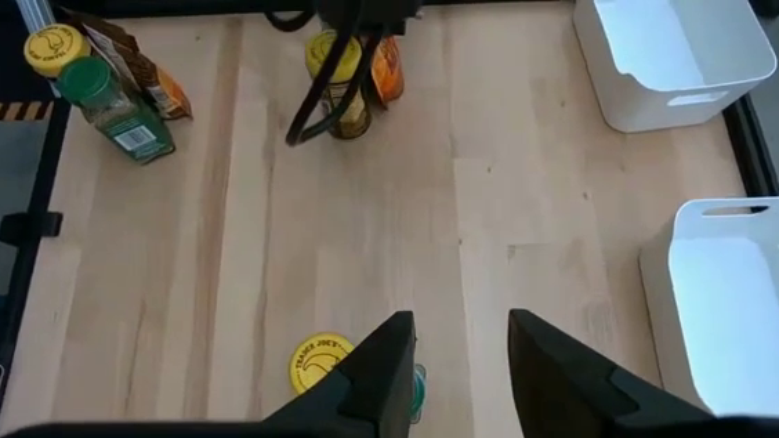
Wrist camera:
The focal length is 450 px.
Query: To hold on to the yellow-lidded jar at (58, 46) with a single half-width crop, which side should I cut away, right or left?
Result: right
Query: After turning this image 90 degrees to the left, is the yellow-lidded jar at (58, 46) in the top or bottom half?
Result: bottom
